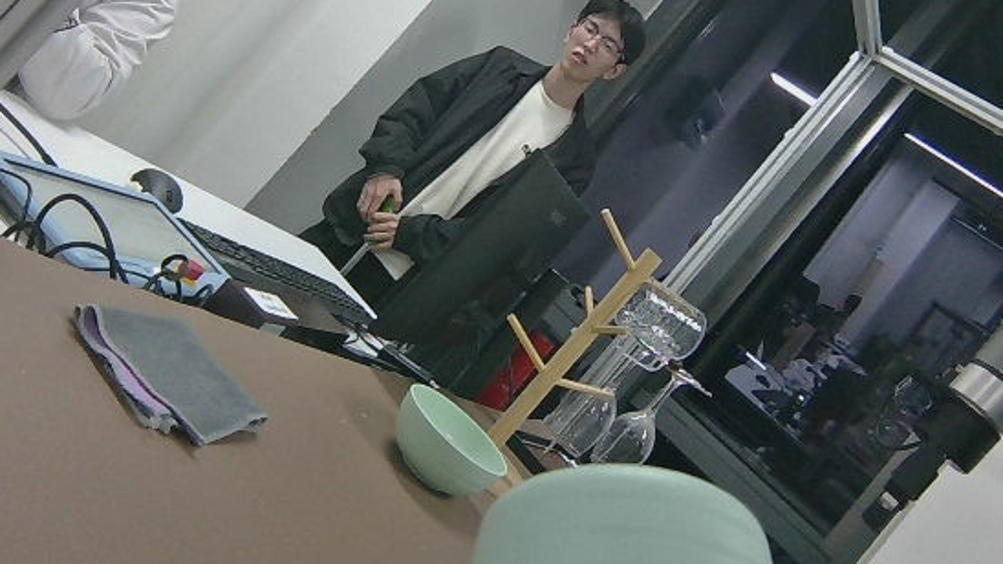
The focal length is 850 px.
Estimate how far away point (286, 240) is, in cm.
172.0
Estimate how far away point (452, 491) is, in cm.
85.5
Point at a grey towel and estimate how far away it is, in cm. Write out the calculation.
Location: (161, 370)
Endpoints: (108, 310), (220, 438)
Apparent size = sqrt((220 - 108)**2 + (438 - 310)**2) = 170 px
Actual size ~ 12.8 cm
Depth = focal length * actual size / apparent size = 850 * 12.8 / 170 = 64.0 cm
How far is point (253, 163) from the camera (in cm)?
253.3
